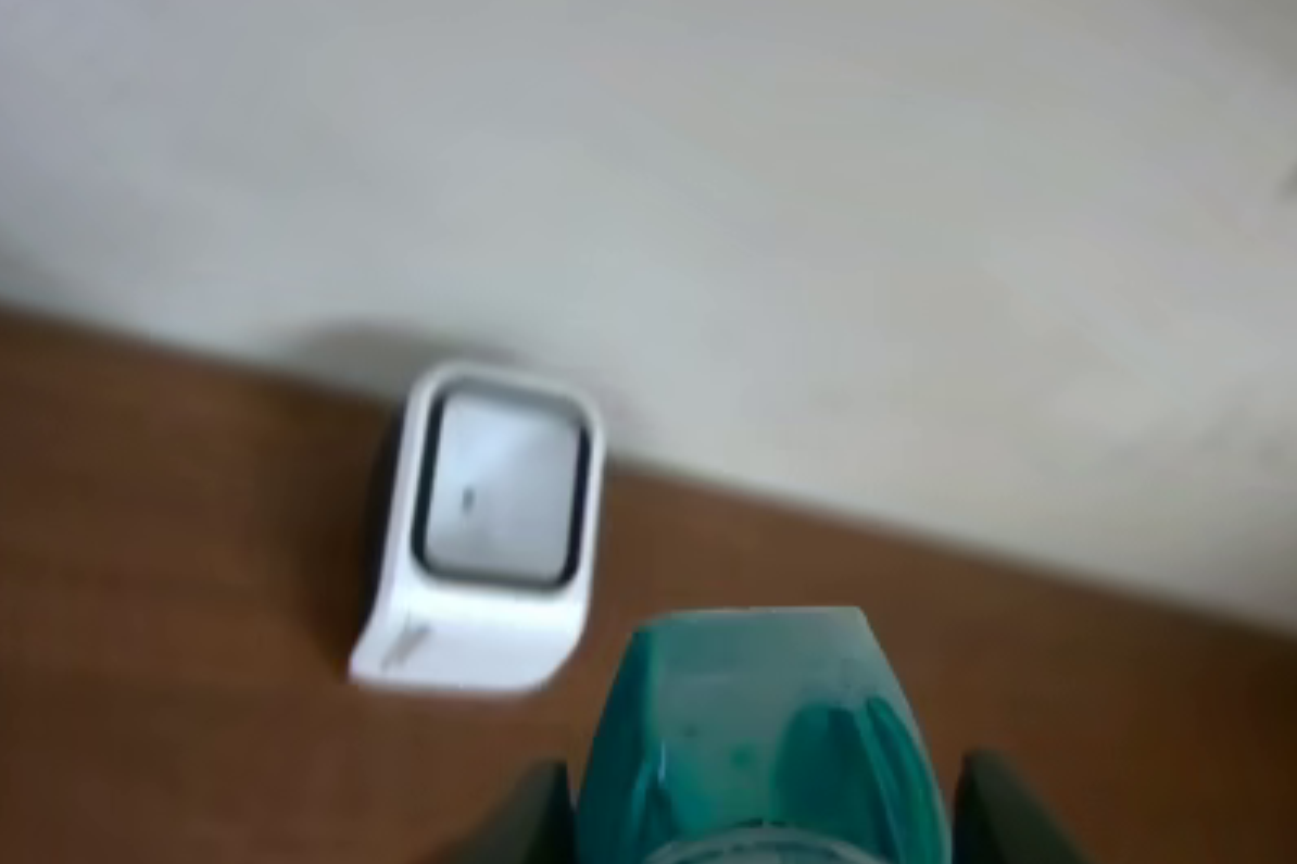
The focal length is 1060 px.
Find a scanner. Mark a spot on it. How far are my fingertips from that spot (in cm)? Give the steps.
Where the fingertips would meet: pixel (766, 813), depth ≈ 9.5 cm
Scanner: pixel (483, 520), depth ≈ 43.5 cm
Forward = object depth − fingertip depth = 43.5 − 9.5 = 34.0 cm
Right of the fingertips ≈ -11.9 cm
Down from the fingertips ≈ -0.1 cm
Straight-line distance = √(forward² + right² + down²) = √(34.0² + (-11.9)² + (-0.1)²) = 36.0 cm
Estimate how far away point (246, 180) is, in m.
0.396
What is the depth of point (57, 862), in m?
0.360
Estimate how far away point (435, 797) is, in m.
0.442
